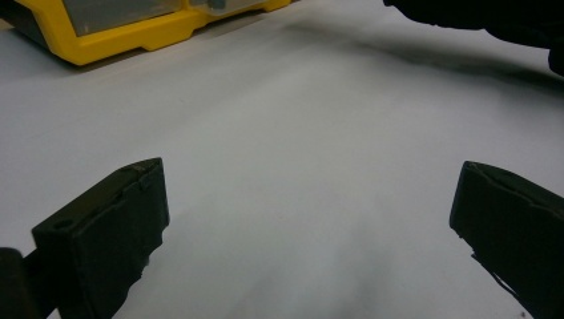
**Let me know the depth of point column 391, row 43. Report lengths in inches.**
~14.3 inches

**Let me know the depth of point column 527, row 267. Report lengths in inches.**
~2.6 inches

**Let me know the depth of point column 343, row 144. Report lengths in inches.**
~8.4 inches

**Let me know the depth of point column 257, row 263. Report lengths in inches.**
~5.5 inches

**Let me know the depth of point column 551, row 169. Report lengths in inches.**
~8.5 inches

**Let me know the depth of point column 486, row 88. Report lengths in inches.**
~11.8 inches

